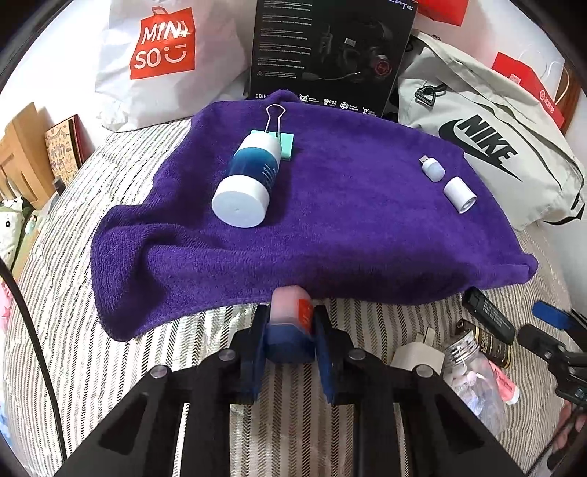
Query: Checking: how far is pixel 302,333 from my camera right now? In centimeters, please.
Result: 9.5 cm
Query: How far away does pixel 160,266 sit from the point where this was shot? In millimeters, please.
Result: 100 mm
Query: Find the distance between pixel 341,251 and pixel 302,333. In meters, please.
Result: 0.073 m
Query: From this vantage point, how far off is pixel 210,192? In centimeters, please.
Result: 16.4 cm
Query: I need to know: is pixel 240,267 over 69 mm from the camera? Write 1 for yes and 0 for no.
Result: 1
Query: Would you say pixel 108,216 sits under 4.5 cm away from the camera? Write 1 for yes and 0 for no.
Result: 0
